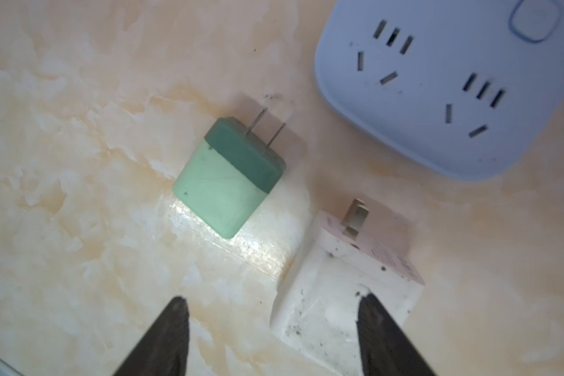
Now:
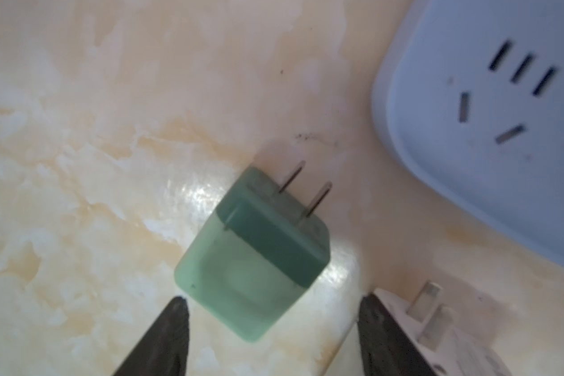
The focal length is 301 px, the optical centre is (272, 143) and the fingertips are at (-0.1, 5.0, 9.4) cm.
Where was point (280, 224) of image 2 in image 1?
[248, 145]
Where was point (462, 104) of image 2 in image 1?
[359, 59]
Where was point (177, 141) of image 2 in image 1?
[178, 100]
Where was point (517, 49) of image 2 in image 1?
[389, 25]
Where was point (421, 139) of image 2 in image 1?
[335, 82]
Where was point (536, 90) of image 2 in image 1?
[401, 50]
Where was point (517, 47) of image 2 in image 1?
[389, 24]
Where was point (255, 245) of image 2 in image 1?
[230, 159]
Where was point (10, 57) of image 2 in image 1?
[60, 37]
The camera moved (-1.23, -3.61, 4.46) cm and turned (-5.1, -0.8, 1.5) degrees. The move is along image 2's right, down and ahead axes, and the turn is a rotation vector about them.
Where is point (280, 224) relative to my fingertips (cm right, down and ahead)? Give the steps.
In image 1: (248, 145)
Lens distortion: small
Corrected for the turn = (248, 145) rotated by (5.1, 0.8, -1.5) degrees = (252, 119)
Shift in y = 119 − 224 = -105 px
Pixels from centre = 119 − 143 = -24 px
Depth = (focal length × move down − pixels from centre × move ahead) ÷ shift = (301 × (-3.61) − (-24) × 4.46) ÷ (-105) = (-1086.61 − (-107.04)) ÷ (-105) = -979.57 ÷ (-105) = 9.3 cm
Right of the camera ≈ 0.3 cm
Down from the camera ≈ 2.3 cm
Offset = (right, down, depth) − fingertips = (0.3, 2.3, 9.3) − (-0.1, 5.0, 9.4) = (0.4, -2.7, -0.1) cm
Is that point where the fingertips would close? no
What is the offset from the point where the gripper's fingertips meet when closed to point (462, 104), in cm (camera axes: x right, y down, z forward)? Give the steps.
In image 1: (359, 59)
Lens distortion: small
Corrected for the turn = (359, 59) rotated by (5.1, 0.8, -1.5) degrees = (364, 26)
Shift in x = 364 − 462 = -98 px
Pixels from centre = 364 − 272 = 92 px
Depth = (focal length × move right − pixels from centre × move ahead) ÷ shift = (301 × (-1.23) − 92 × 4.46) ÷ (-98) = (-370.23 − 410.32) ÷ (-98) = -780.55 ÷ (-98) = 8.0 cm
Right of the camera = (x − centre x) × depth ÷ focal length = (462 − 272) × 8.0 ÷ 301 = 5.0 cm
Down from the camera = (y − centre y) × depth ÷ focal length = (104 − 143) × 8.0 ÷ 301 = -1.0 cm
Offset = (right, down, depth) − fingertips = (5.0, -1.0, 8.0) − (-0.1, 5.0, 9.4) = (5.1, -6.0, -1.4) cm
Is that point where the fingertips would close? no
